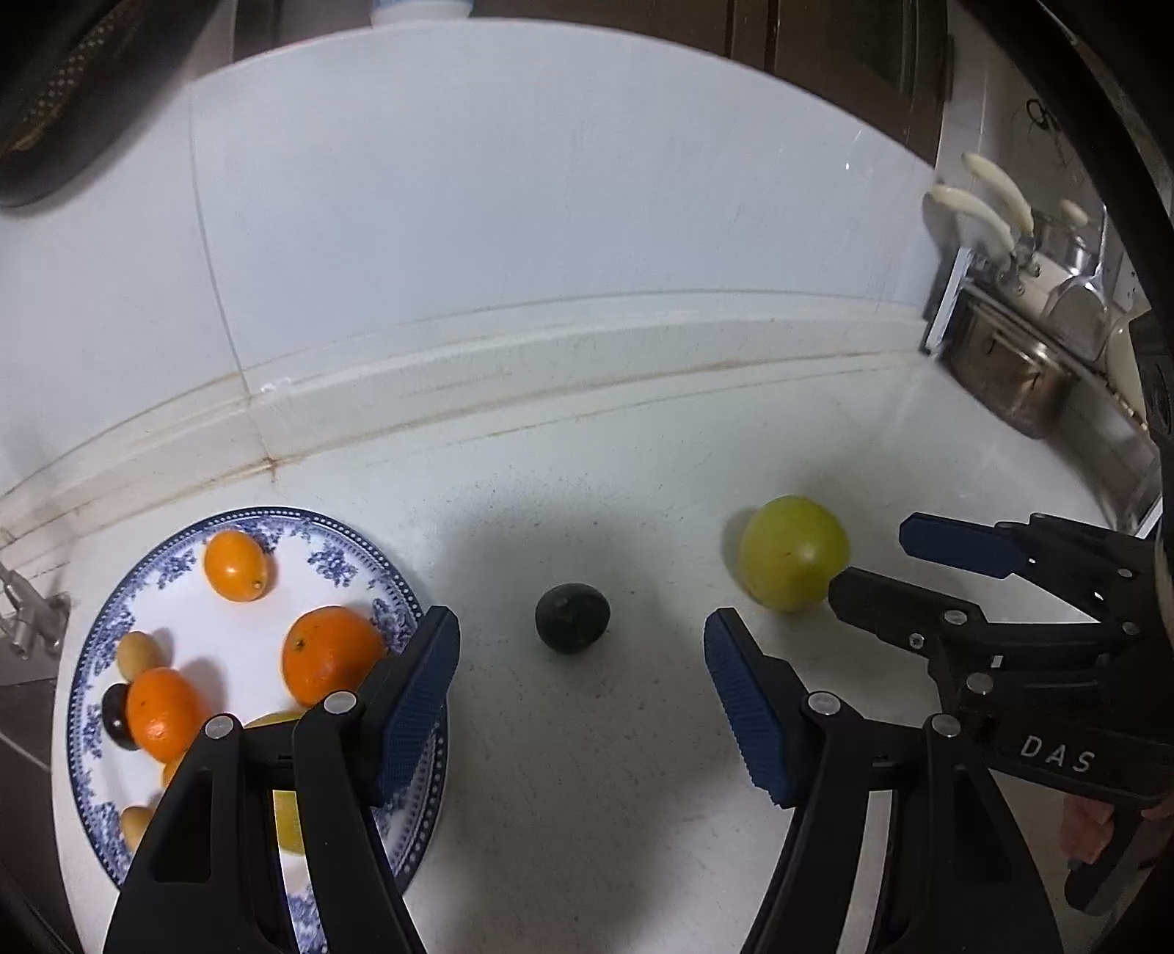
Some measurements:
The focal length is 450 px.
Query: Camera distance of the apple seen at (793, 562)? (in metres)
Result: Depth: 0.165 m.
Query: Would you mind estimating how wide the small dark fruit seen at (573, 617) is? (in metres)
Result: 0.028 m
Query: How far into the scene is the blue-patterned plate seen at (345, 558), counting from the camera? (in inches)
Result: Estimated at 7.2 in.
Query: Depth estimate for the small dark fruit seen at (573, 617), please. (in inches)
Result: It's roughly 6.3 in from the lens.
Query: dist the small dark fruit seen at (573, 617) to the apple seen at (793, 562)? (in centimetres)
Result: Approximately 8.9 cm.
